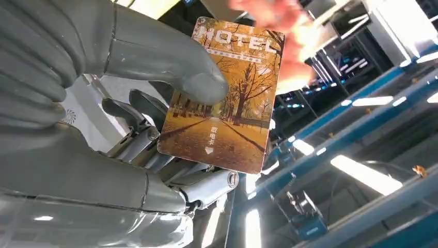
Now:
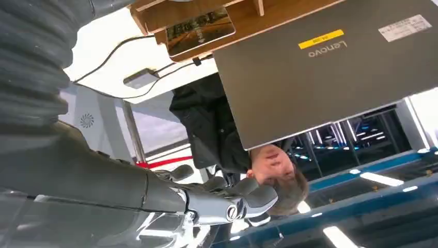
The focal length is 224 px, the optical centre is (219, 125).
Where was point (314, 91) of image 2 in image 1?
out of view
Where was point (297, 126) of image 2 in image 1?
out of view
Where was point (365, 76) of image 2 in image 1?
out of view
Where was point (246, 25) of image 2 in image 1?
out of view
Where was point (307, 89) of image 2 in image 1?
out of view
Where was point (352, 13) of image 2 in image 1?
out of view
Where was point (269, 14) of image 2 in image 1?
out of view
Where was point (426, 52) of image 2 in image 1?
out of view
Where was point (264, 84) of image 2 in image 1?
out of view
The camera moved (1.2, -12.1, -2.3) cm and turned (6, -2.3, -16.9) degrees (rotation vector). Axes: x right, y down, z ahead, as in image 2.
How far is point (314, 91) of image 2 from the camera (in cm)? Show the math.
In image 1: out of view, so can't triangulate
Depth by eye ~ 33.9 cm
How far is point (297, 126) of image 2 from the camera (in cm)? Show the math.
In image 1: out of view, so can't triangulate
Depth by eye ~ 32.4 cm
